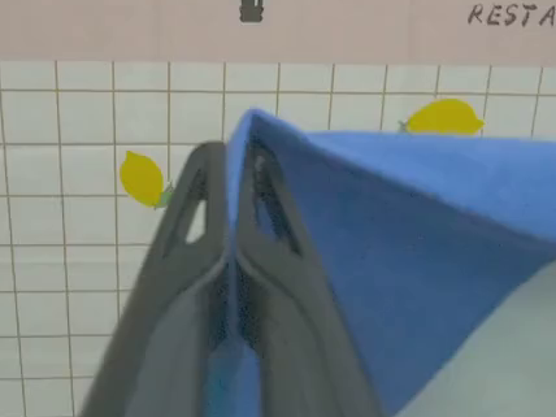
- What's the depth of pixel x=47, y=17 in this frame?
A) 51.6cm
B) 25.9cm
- A)
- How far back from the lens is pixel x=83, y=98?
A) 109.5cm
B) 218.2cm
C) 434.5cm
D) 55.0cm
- D)
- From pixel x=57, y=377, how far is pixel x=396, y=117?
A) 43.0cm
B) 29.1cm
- A)
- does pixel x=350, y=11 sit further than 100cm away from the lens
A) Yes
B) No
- B)
